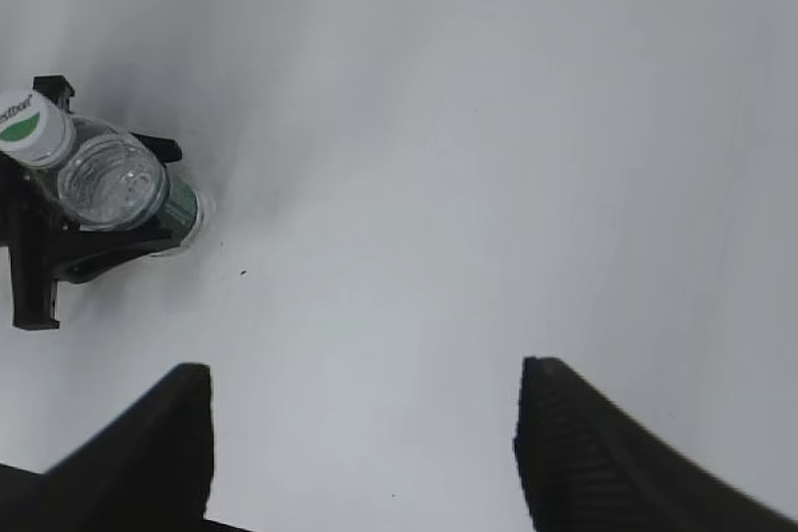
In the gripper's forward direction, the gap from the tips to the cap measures 21.4 centimeters.
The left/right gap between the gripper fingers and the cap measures 15.5 centimeters left.
